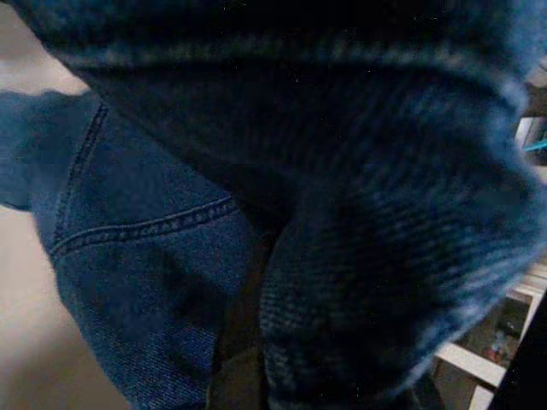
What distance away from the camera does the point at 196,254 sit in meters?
0.112

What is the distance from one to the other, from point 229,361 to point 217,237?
0.174ft

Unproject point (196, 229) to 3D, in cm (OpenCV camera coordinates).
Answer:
(-2.5, 0.9, 11.5)

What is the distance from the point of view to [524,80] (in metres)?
0.062

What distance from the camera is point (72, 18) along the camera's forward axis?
66mm

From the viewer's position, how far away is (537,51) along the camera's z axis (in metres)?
0.062

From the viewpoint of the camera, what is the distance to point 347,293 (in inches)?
2.38

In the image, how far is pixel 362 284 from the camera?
0.197 feet

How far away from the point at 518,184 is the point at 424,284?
0.023m

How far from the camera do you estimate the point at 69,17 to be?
0.215 feet

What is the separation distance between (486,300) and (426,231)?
0.015 metres

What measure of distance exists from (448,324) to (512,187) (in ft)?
0.083

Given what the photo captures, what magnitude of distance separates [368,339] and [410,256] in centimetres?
1.6

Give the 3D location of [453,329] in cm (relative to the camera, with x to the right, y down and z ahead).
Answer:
(3.1, 2.1, 5.8)

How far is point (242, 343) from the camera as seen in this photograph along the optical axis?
0.065 metres

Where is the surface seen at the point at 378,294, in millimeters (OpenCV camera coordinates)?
(18, 16, 59)

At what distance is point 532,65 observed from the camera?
0.199 ft
